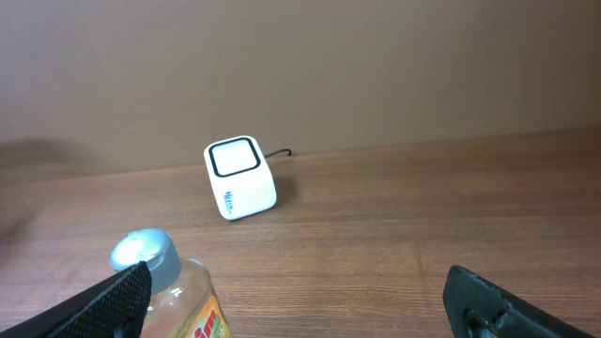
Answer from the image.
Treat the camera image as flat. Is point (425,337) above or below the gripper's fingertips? below
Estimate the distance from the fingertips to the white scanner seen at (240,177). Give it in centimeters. 36.7
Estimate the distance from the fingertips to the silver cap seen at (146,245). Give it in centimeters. 10.3
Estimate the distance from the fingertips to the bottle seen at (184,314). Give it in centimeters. 10.8
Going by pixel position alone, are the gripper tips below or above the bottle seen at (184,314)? above
